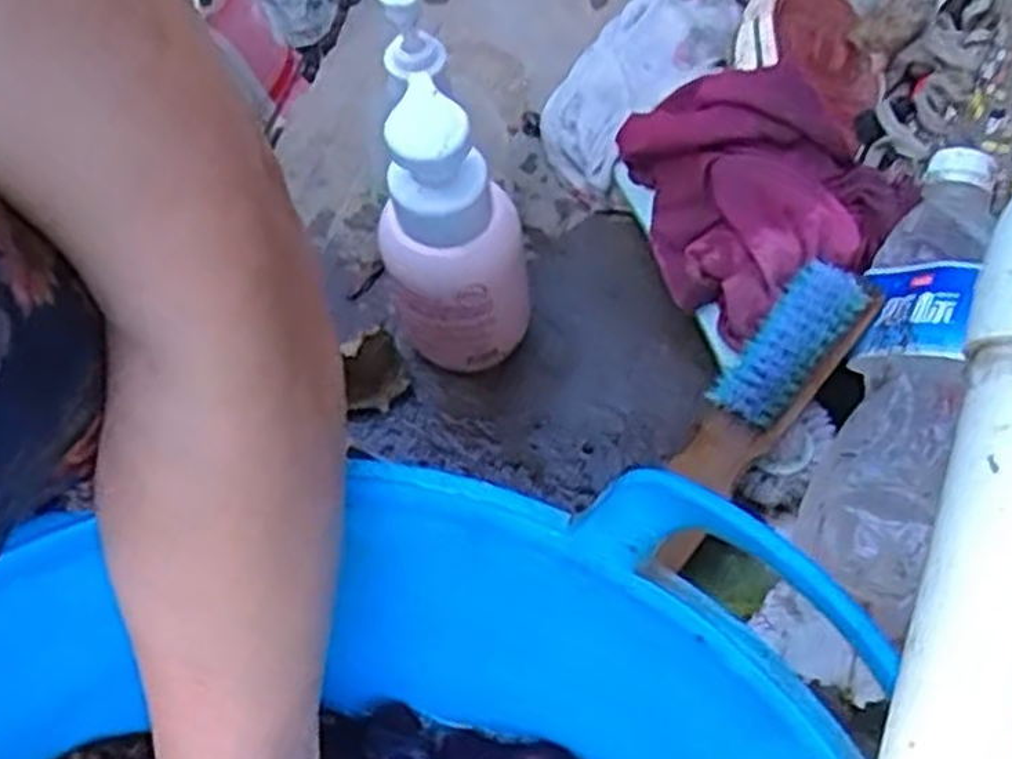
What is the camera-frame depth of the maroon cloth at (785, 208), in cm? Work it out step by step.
Edge pixels: (679, 308), (891, 175)
Physical size parallel to the image plane ≈ 13.3 cm
Apparent size = √((891 − 679)² + (308 − 175)²) = 250 px
Focal length ≈ 1000 px
Distance = focal length × physical size / apparent size = 1000 × 13.3 / 250 = 53.2 cm
